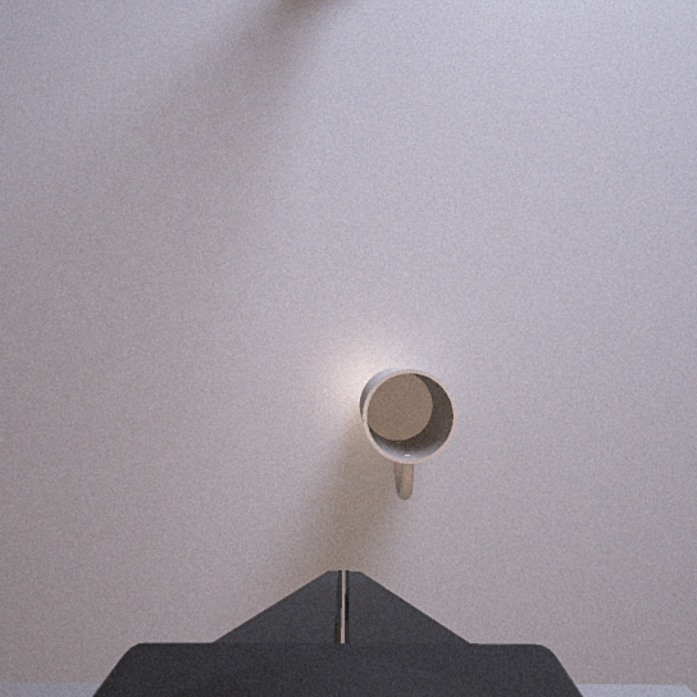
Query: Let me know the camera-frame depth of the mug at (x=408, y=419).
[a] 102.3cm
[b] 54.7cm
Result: [b] 54.7cm
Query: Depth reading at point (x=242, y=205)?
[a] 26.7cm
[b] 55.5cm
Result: [b] 55.5cm
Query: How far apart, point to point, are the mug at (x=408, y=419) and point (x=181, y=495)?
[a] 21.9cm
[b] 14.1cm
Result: [a] 21.9cm
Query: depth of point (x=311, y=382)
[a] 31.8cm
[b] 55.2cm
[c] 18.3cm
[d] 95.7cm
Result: [b] 55.2cm
